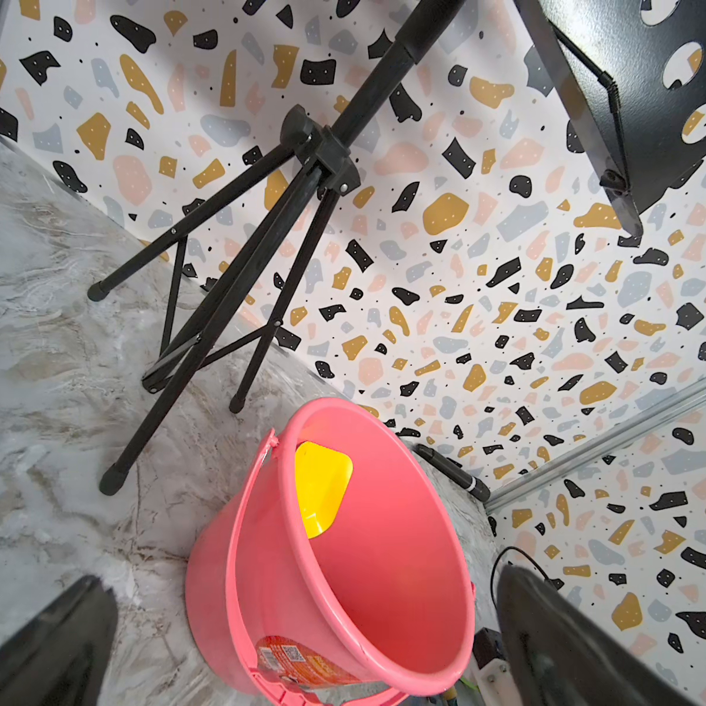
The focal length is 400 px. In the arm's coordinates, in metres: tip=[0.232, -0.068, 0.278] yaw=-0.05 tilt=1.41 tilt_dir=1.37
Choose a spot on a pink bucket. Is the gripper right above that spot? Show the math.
Pink bucket: pixel (272, 633)
Spot straight below the gripper: below the picture
Error right in the picture ≈ 0.109 m
Error up in the picture ≈ 0.054 m
Picture right, in the arm's axes = (cos(yaw), sin(yaw)) = (cos(-0.05), sin(-0.05)) = (0.999, -0.050)
Picture up, in the arm's axes = (-sin(yaw), cos(yaw)) = (0.050, 0.999)
Move = error right × picture right + error up × picture up = 0.109 × (0.999, -0.050) + 0.054 × (0.050, 0.999) = (0.112, 0.048) m
Target = tip + move = (0.232, -0.068) + (0.112, 0.048) = (0.344, -0.020) m
Length of the move = √(0.112² + 0.048²) = 0.122 m
Lined up (within 0.02 m)? 0.122 ≥ 0.02, so no
